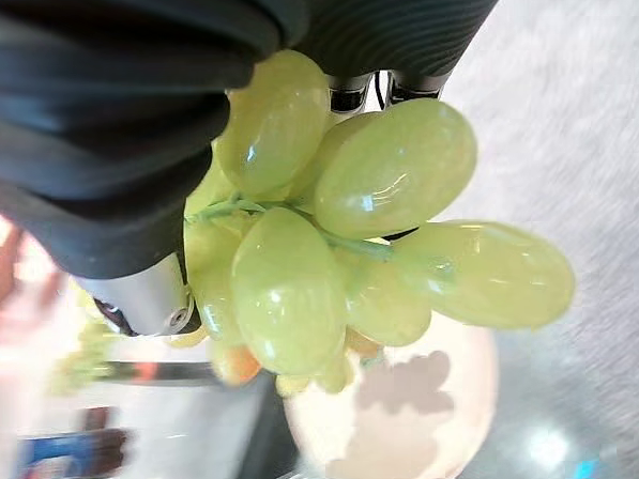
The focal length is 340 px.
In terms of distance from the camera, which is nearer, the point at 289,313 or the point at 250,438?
the point at 289,313

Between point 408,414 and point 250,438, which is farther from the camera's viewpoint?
point 250,438

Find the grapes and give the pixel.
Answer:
[336, 229]

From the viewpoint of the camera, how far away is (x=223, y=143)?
0.311 feet

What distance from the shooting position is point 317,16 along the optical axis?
0.256 ft

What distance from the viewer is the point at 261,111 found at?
0.089m

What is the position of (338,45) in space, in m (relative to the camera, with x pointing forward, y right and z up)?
(0.090, 0.005, 0.050)

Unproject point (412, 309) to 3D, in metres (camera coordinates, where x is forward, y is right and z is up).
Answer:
(0.094, 0.026, -0.020)

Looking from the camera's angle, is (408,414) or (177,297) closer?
(177,297)

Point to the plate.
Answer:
[411, 430]

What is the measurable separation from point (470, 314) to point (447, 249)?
0.017 metres

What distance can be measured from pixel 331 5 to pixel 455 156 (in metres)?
0.044

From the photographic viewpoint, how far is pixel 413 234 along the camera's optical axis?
9.4cm

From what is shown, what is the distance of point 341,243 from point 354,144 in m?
0.028

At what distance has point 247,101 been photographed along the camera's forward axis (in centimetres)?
8.9

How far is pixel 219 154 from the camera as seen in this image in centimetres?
9.8

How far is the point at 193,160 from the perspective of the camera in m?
0.061

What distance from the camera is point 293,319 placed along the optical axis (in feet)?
0.271

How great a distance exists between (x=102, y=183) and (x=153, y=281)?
0.107 ft
